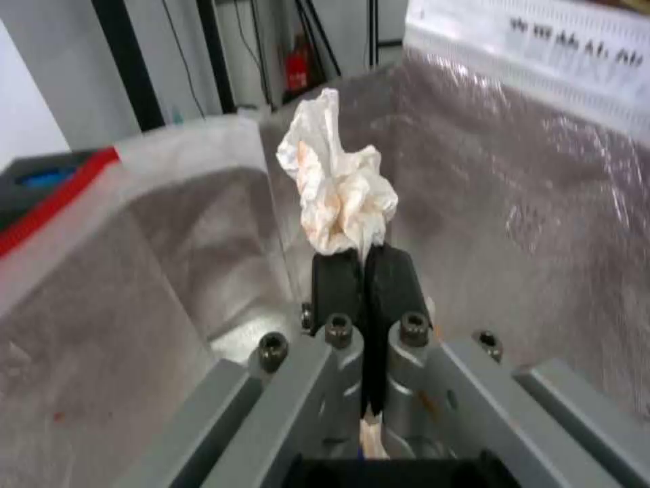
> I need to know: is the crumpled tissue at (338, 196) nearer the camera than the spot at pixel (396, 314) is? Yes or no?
No.
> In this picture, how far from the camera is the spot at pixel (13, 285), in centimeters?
16.6 cm.
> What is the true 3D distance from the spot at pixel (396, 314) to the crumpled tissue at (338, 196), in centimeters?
4.2 cm.
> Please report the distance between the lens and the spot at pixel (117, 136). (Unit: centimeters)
76.9 cm.
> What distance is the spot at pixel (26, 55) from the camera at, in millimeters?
559 mm.
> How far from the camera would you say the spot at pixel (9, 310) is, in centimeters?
16.9 cm.
